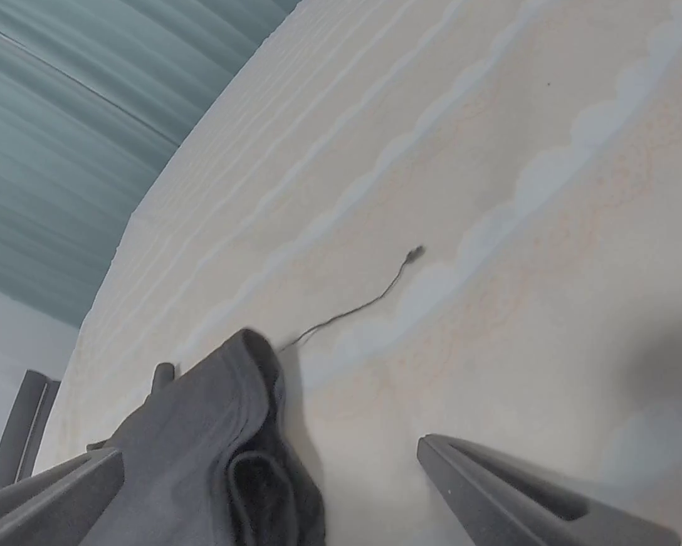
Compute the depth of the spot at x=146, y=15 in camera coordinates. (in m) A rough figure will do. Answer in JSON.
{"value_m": 0.97}

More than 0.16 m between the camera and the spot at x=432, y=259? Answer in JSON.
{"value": false}

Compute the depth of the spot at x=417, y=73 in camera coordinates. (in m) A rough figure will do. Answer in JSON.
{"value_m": 0.18}

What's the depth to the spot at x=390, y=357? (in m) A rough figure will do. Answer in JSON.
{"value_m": 0.11}

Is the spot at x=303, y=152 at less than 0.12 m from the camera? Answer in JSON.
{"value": false}

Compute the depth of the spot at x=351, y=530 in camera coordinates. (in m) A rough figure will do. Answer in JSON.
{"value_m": 0.08}

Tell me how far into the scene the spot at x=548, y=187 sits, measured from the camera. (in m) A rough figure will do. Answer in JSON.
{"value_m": 0.10}

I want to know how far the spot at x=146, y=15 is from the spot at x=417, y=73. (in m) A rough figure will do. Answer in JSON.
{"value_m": 1.48}

